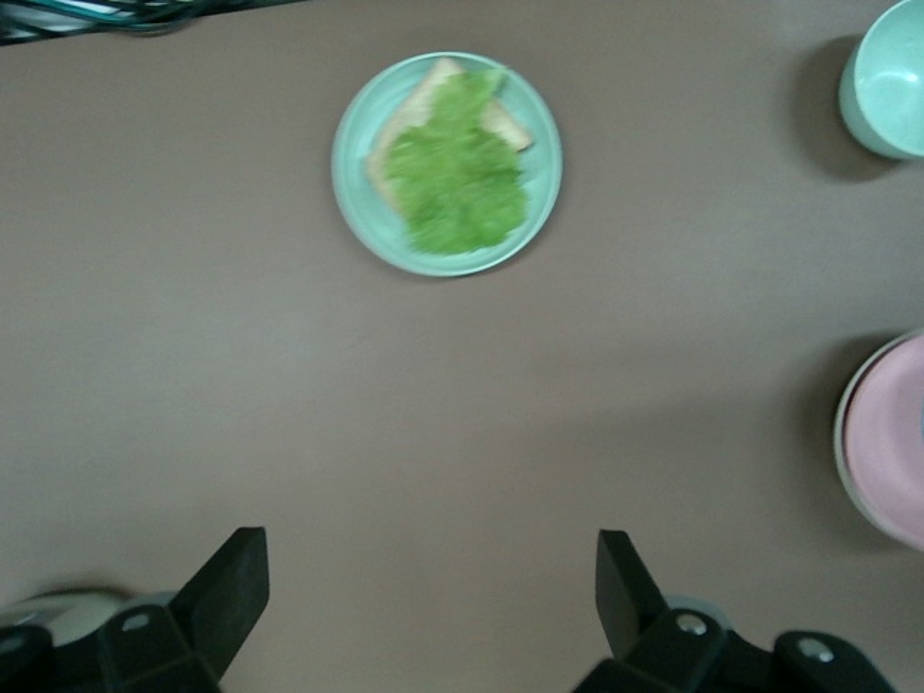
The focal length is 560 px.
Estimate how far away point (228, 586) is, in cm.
12.7
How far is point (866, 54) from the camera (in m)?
0.490
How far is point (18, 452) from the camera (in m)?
0.530
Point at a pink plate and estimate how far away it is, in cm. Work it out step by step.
Pixel: (881, 417)
Edge pixels: (879, 351), (879, 527)
Apparent size = 527 − 351 = 176 px
Real size ≈ 15.4 cm
Distance from the camera = focal length × real size / apparent size = 560 × 15.4 / 176 = 49.0 cm
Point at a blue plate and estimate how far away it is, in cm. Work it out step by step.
Pixel: (370, 217)
Edge pixels: (332, 164), (560, 164)
Apparent size = 560 − 332 = 228 px
Real size ≈ 20.5 cm
Distance from the camera = focal length × real size / apparent size = 560 × 20.5 / 228 = 50.4 cm
